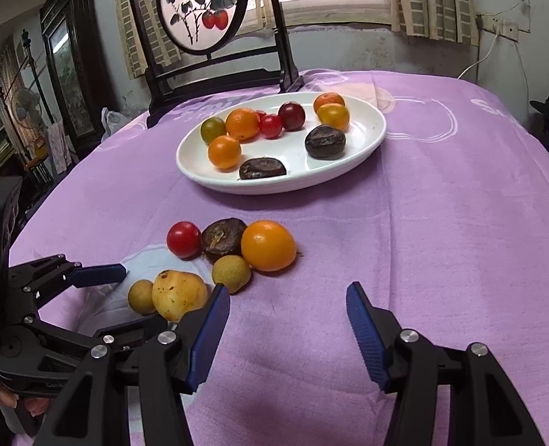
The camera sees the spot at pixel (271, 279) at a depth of 174mm.
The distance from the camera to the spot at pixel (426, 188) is 195mm.
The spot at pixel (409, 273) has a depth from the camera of 149mm.
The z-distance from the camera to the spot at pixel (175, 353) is 67mm.
